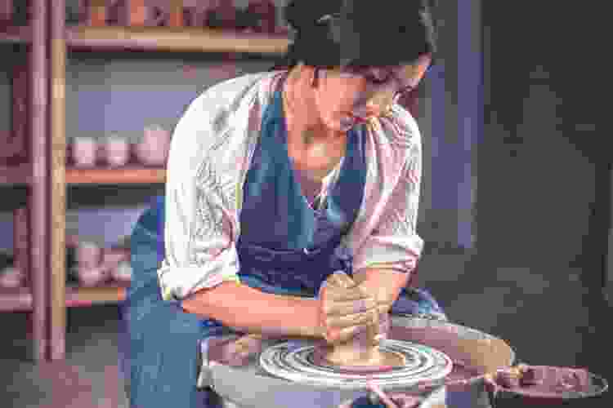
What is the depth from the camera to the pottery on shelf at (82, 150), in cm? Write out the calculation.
Edge pixels: (84, 137), (84, 167)
Actual size across the line of sight ≈ 9.1 cm
Size in the image = 167 - 137 = 30 px
Focal length ≈ 910 px
Distance from the camera = focal length · actual size / size in the image = 910 · 9.1 / 30 = 276.0 cm
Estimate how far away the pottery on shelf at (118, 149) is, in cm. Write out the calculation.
Edge pixels: (116, 135), (116, 167)
Actual size across the line of sight ≈ 9.7 cm
Size in the image = 167 - 135 = 32 px
Distance from the camera = focal length · actual size / size in the image = 910 · 9.7 / 32 = 275.8 cm
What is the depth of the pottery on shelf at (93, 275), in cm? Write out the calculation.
Edge pixels: (77, 276), (107, 275)
Actual size across the line of sight ≈ 9.1 cm
Size in the image = √((107 - 77)² + (276 - 275)²) = 30 px
Distance from the camera = focal length · actual size / size in the image = 910 · 9.1 / 30 = 276.0 cm
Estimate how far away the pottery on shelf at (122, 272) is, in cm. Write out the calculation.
Edge pixels: (121, 261), (121, 281)
Actual size across the line of sight ≈ 6.2 cm
Size in the image = 281 - 261 = 20 px
Distance from the camera = focal length · actual size / size in the image = 910 · 6.2 / 20 = 282.1 cm
